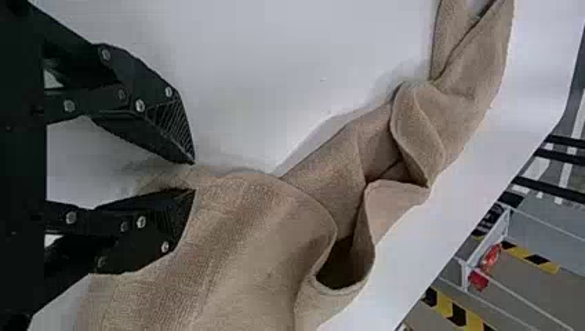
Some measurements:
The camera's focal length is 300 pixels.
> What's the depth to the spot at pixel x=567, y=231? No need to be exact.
1.95 metres
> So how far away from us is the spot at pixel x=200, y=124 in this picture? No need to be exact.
0.22 metres
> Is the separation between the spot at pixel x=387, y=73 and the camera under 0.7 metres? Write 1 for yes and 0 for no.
1
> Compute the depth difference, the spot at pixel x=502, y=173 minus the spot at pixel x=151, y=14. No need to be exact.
0.44 metres
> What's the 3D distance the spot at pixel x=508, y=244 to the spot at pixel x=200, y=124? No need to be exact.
2.53 metres
